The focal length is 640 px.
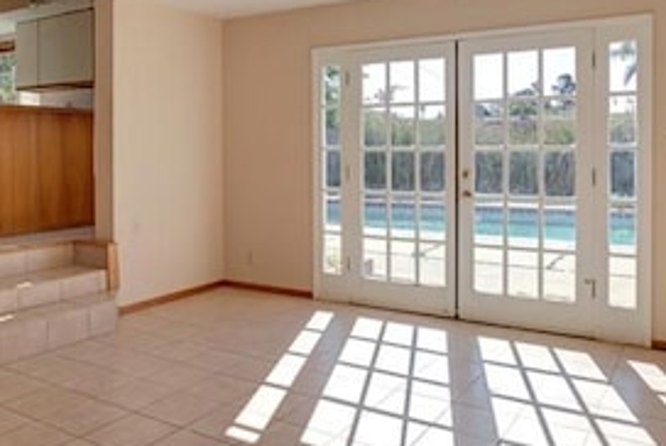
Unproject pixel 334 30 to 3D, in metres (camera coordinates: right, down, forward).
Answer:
(0.00, -1.57, 5.03)

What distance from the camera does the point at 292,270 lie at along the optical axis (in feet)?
17.9

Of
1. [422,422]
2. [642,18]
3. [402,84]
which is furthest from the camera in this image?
[402,84]

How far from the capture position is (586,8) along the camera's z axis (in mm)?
4043

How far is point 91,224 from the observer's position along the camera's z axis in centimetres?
599

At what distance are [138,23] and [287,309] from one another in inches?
97.5

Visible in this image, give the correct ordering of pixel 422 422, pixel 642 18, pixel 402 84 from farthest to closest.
pixel 402 84 > pixel 642 18 > pixel 422 422

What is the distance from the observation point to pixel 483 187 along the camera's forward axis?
4.53 meters

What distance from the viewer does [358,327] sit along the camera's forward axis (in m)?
4.57

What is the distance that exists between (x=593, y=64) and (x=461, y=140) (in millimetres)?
998

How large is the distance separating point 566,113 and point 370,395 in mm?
2211

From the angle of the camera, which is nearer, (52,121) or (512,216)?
(512,216)

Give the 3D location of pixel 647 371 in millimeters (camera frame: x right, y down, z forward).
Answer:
(1735, 795, 3729)

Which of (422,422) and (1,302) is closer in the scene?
(422,422)

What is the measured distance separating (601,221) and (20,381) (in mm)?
3544

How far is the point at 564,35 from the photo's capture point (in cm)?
413

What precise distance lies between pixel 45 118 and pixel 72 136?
34 cm

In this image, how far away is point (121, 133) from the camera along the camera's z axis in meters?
4.68

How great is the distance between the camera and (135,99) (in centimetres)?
478

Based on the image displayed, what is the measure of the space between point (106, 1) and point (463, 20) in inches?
103

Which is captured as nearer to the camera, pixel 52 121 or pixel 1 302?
pixel 1 302

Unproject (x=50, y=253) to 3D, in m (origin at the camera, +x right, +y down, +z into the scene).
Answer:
(-2.13, 0.21, 4.78)

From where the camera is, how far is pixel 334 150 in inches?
204
